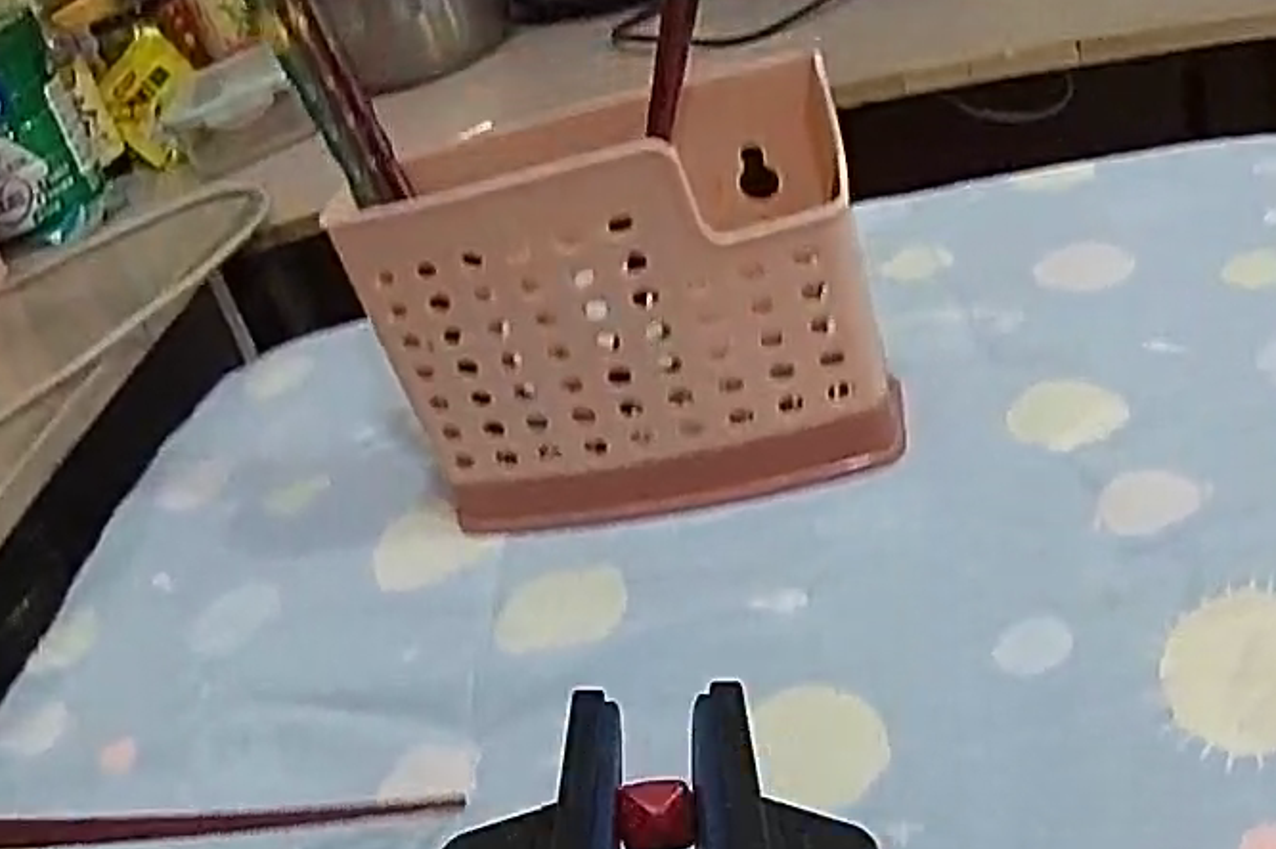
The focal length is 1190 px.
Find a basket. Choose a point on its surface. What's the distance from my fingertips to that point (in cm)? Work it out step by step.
Where the fingertips would meet: at (666, 765), depth ≈ 12.9 cm
Basket: at (611, 322), depth ≈ 41.9 cm
Ahead = object depth − fingertip depth = 41.9 − 12.9 = 29.0 cm
Right of the fingertips ≈ -1.7 cm
Down from the fingertips ≈ -7.8 cm
Straight-line distance = √(ahead² + right² + down²) = √(29.0² + (-1.7)² + (-7.8)²) = 30.1 cm
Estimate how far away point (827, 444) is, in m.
0.45
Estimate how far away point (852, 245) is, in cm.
40.7
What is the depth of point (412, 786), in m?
0.38
